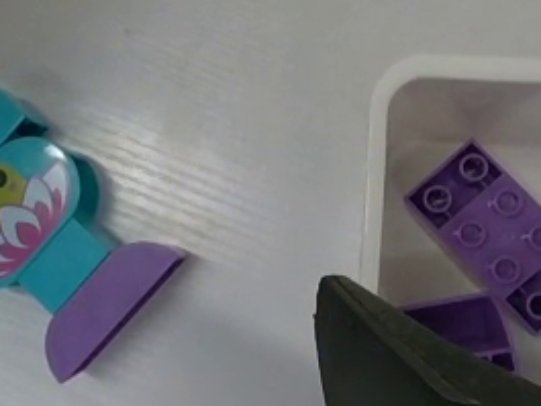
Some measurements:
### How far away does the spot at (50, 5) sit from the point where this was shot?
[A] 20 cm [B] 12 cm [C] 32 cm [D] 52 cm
C

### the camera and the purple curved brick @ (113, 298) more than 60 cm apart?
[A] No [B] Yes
A

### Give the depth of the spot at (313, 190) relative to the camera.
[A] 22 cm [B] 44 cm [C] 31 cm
C

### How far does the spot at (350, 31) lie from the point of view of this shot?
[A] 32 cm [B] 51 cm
A

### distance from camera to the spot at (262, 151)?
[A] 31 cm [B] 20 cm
A

